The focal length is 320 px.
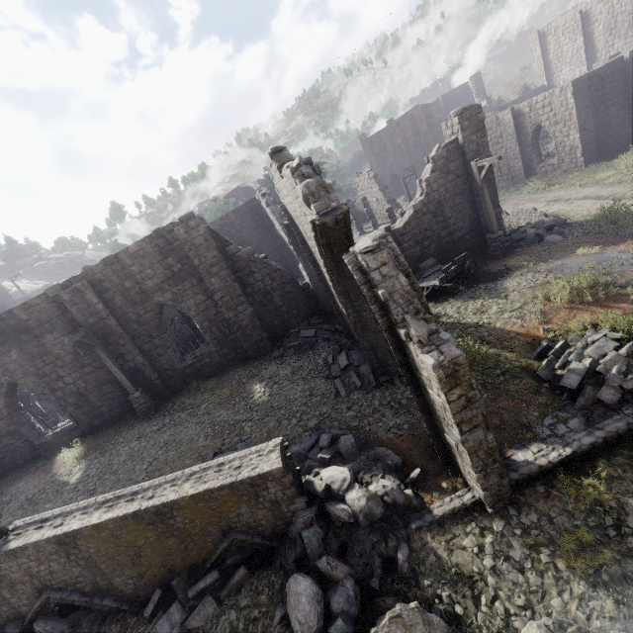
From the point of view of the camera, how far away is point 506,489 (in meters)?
6.38

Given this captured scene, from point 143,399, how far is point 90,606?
27.7 feet

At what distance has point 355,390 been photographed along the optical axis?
10.5m

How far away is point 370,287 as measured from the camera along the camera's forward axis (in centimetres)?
607

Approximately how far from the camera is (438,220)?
1658cm

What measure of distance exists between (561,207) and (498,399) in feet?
51.4

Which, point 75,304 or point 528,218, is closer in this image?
point 75,304

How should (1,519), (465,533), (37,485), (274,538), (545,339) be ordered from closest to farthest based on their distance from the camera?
(465,533) → (274,538) → (545,339) → (1,519) → (37,485)

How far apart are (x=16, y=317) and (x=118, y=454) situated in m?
7.52

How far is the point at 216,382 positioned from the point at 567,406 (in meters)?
12.9

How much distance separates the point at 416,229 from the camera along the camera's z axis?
16.4m

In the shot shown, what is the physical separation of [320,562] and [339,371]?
19.7 ft

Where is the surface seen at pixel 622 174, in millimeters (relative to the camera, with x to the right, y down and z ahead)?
(18165, -8422, 18781)

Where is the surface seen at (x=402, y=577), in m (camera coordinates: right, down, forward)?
(1.66, 5.05, 6.13)

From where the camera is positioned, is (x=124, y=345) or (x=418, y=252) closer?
(x=124, y=345)

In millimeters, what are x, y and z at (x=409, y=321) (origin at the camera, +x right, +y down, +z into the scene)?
(1684, 98, 5703)

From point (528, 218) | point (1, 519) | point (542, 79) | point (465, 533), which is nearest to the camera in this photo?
point (465, 533)

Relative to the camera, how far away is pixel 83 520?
6.68m

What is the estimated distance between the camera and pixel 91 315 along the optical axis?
13.9 m

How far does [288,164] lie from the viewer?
8602mm

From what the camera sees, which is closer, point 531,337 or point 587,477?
point 587,477

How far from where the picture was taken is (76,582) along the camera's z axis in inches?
266

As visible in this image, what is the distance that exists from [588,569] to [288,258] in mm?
22272
